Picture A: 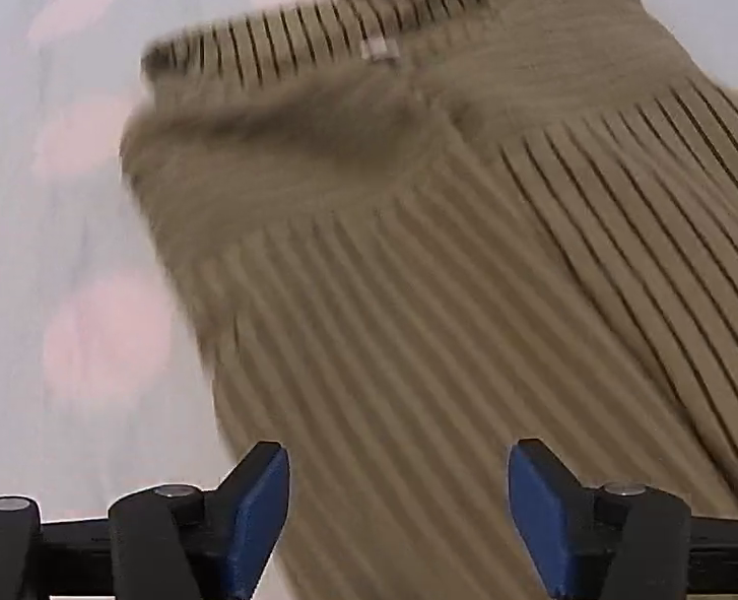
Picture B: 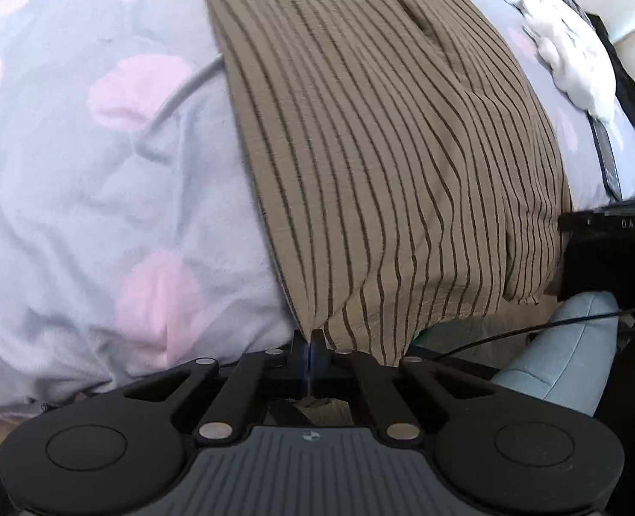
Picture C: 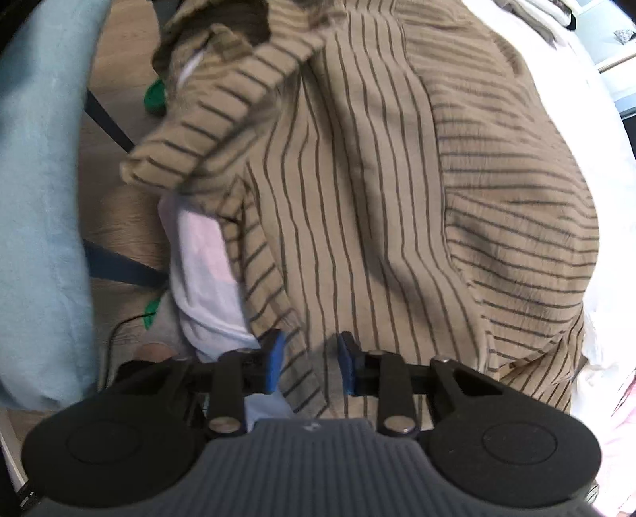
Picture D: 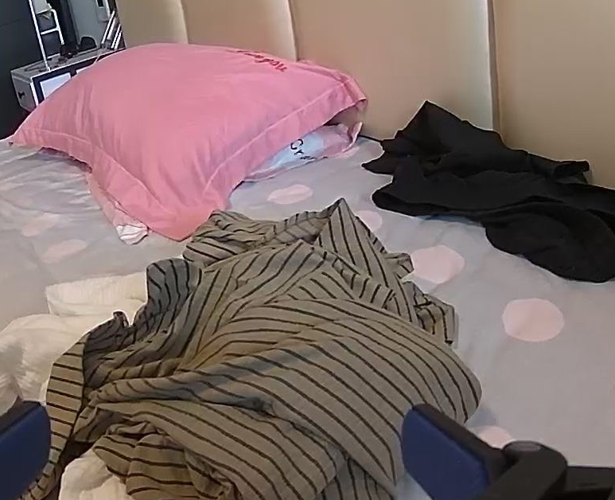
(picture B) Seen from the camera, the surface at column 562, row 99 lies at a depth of 0.345m.
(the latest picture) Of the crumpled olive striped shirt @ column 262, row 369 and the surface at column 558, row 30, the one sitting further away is the surface at column 558, row 30.
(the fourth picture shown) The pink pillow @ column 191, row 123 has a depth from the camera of 0.892m.
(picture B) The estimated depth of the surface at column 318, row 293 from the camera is 0.177m.
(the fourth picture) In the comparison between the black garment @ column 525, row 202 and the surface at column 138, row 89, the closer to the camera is the black garment @ column 525, row 202.
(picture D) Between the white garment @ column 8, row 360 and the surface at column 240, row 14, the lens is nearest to the white garment @ column 8, row 360.
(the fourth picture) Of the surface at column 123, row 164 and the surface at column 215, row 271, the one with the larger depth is the surface at column 123, row 164.
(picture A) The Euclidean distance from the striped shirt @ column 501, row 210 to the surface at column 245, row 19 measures 0.214m.
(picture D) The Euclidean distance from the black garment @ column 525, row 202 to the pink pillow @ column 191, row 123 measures 0.503m.
